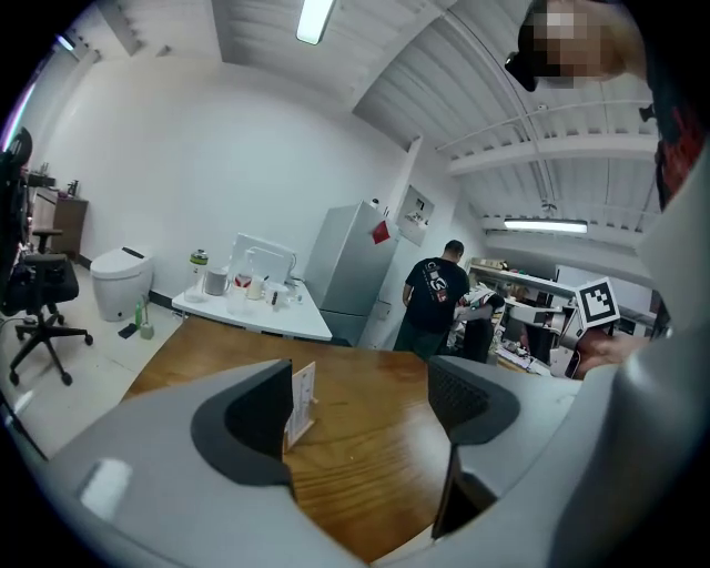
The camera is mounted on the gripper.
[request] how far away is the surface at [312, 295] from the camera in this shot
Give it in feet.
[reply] 4.5 ft
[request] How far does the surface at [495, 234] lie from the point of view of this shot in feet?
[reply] 9.7 ft
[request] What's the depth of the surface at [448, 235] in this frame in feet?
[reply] 8.1 ft
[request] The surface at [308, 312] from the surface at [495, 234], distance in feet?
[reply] 13.3 ft
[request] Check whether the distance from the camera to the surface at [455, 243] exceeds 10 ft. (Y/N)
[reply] N
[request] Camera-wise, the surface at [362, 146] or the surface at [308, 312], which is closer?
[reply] the surface at [308, 312]
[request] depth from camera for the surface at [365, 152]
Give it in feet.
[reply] 5.4 ft
